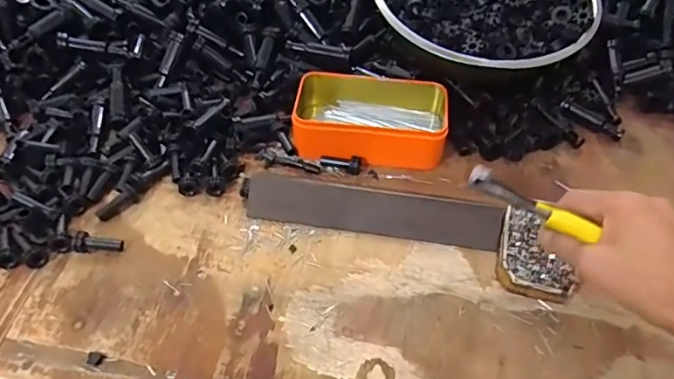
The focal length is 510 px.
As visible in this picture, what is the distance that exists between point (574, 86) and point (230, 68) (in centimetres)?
36.3

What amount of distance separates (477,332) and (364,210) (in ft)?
0.439

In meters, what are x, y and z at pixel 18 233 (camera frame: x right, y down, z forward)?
(-0.266, 0.037, 0.428)

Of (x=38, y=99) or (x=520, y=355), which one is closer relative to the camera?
(x=520, y=355)

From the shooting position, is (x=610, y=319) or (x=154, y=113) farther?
(x=154, y=113)

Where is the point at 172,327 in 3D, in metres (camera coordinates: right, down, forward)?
(-0.125, 0.105, 0.390)

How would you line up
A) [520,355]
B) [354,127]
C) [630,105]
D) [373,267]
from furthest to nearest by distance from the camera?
[630,105] → [354,127] → [373,267] → [520,355]

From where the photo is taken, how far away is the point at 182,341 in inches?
15.08

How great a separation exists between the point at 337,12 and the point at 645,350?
0.437m

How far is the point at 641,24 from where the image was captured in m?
0.555

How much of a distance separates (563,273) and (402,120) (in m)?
0.214

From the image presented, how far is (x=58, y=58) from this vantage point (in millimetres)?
529

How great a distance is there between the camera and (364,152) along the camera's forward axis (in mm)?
487

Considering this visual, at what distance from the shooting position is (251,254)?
1.413 feet

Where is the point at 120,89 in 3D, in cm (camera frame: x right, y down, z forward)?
(-21.8, -10.1, 51.6)

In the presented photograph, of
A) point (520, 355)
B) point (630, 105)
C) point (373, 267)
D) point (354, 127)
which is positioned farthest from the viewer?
point (630, 105)

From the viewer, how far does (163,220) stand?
450 mm

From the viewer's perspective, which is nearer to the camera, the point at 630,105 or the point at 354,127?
the point at 354,127

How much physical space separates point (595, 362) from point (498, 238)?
11.5cm

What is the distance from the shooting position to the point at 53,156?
47.2 centimetres

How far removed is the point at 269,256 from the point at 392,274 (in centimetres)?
10.4

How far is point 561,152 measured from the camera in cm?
50.5

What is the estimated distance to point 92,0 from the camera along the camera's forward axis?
562 millimetres
